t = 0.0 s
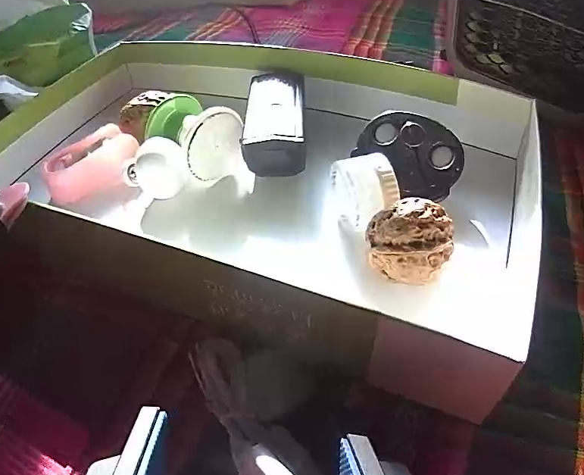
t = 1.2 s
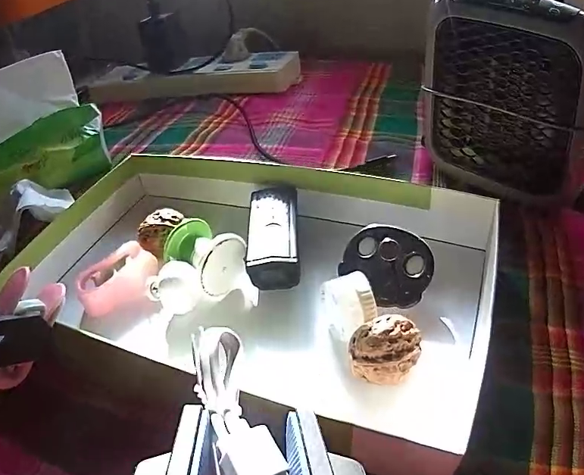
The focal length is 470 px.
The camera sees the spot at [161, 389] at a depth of 17.9 cm.
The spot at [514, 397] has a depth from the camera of 17.8 cm.
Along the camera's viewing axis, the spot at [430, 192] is 24.3 cm out.
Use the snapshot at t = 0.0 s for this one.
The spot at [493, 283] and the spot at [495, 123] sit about 9.1 cm from each other.
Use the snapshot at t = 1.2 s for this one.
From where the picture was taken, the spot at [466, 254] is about 24.8 cm away.
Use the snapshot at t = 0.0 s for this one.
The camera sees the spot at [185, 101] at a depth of 20.4 cm.
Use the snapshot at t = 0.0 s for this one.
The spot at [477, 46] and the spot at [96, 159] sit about 21.7 cm from each other.
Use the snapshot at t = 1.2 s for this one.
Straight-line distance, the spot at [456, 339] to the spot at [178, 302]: 13.5 cm.
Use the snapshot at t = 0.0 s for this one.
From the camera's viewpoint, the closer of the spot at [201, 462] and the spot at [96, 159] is the spot at [201, 462].
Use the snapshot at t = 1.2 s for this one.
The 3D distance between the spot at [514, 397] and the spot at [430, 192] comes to 11.4 cm.
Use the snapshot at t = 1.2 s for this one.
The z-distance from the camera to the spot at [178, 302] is 22.4 cm.
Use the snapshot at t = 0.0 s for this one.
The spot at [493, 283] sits 15.8 cm from the camera.
